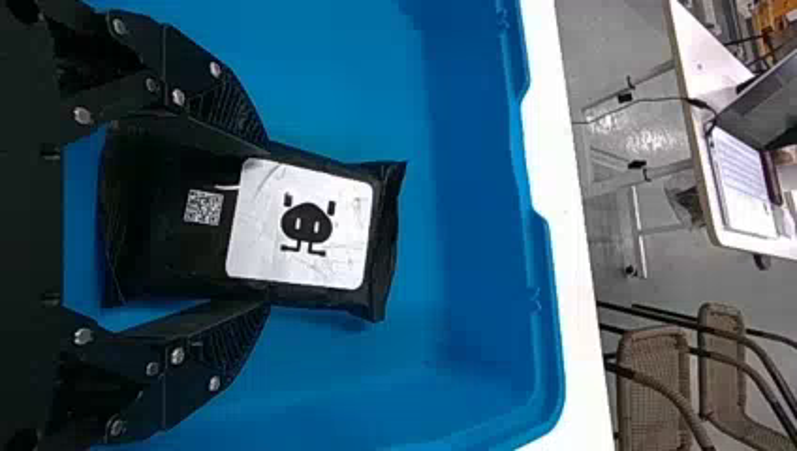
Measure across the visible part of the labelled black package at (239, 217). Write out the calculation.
True span ≈ 13.2 cm
Opposite edges: (100, 209), (397, 226)
Span in pixels = sqrt((397 - 100)^2 + (226 - 209)^2) = 297 px
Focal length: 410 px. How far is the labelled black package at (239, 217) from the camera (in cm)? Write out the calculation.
Depth = focal length * true span / span in pixels = 410 * 13.2 / 297 = 18.2 cm
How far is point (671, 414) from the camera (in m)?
1.202
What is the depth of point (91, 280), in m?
0.168
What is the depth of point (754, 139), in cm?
102.9
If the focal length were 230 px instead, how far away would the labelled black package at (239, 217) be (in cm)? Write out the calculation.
Depth = focal length * true span / span in pixels = 230 * 13.2 / 297 = 10.2 cm
